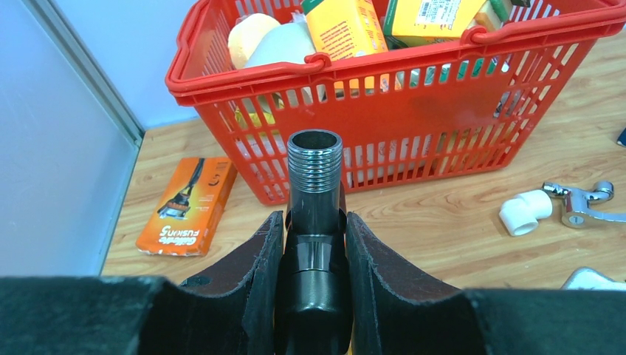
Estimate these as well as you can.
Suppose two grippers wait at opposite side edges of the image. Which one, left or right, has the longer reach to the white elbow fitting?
Left
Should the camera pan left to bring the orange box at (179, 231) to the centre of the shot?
Yes
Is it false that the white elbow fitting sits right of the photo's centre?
No
